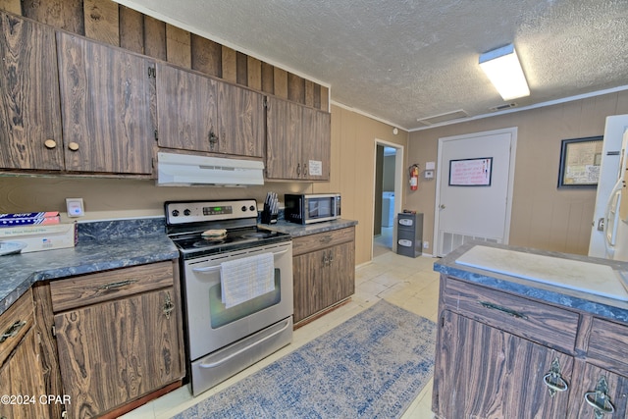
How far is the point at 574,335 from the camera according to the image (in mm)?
833

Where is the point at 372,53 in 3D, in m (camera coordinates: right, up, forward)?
(0.48, 1.28, 1.88)

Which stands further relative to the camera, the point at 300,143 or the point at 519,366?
the point at 300,143

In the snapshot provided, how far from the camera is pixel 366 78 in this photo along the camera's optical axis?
7.58 feet

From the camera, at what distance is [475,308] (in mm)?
1058

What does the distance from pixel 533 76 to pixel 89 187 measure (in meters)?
3.89

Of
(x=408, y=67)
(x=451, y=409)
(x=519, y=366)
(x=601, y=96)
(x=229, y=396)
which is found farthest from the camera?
(x=601, y=96)

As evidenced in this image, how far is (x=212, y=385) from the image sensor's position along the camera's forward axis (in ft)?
4.89

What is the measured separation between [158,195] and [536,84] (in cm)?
380

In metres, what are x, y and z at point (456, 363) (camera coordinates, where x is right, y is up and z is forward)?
(0.70, -0.75, 1.13)

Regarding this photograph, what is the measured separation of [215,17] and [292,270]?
6.18 ft

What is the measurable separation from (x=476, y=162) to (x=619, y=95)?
1.43 m

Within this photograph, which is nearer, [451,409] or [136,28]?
[451,409]

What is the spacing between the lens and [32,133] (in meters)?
1.18

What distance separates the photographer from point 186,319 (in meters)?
1.41

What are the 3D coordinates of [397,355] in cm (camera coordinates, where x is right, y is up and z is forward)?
(65, -113, 178)

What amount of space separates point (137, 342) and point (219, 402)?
0.60m

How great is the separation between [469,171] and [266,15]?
357 centimetres

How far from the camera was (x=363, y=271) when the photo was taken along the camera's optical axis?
3447 millimetres

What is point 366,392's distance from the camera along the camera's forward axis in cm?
147

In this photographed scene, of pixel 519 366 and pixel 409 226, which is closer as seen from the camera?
pixel 519 366

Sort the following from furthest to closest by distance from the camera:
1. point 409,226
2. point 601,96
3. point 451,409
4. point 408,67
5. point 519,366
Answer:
point 409,226 > point 601,96 > point 408,67 > point 451,409 > point 519,366

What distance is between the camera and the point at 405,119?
365cm
